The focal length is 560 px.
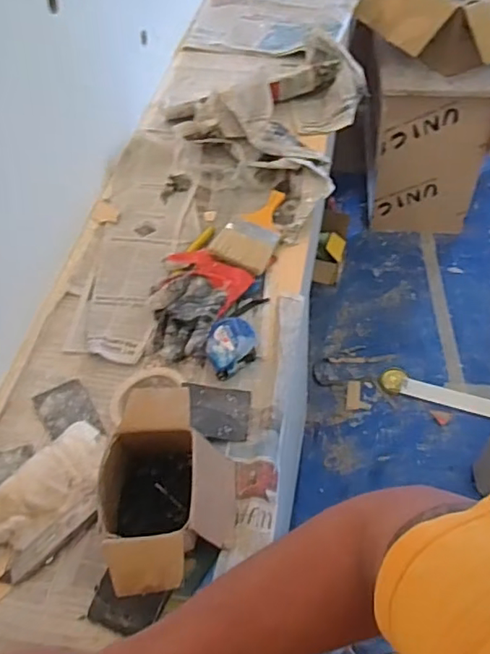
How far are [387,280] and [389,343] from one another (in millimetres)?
257

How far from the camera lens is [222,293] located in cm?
89.4

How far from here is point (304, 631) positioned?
35.9cm

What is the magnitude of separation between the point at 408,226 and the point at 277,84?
1.04 m

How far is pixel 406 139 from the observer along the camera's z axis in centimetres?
181.4

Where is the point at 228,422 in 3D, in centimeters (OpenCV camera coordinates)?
(-2.2, 13.2, 77.3)

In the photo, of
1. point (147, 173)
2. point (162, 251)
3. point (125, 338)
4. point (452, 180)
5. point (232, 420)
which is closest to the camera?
point (232, 420)

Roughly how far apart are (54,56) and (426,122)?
123.5cm

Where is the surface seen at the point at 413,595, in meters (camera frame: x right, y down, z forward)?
(0.088, 0.140, 0.283)

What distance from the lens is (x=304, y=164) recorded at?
1.04 m

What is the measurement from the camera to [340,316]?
6.170ft

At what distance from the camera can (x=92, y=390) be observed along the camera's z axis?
32.37 inches

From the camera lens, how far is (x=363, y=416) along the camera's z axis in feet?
5.42

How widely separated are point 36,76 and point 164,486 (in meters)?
0.65

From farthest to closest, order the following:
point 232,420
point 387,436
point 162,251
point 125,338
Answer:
point 387,436 > point 162,251 > point 125,338 > point 232,420

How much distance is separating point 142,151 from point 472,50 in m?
1.05

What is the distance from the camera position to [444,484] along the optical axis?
4.909 ft

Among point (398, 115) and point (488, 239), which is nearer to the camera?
point (398, 115)

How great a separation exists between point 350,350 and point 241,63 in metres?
0.90

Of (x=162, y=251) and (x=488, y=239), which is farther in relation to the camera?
(x=488, y=239)

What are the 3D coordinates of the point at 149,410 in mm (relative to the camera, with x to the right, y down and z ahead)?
(-114, 102, 685)

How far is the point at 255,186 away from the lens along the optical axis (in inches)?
42.22

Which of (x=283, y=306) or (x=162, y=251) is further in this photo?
(x=162, y=251)
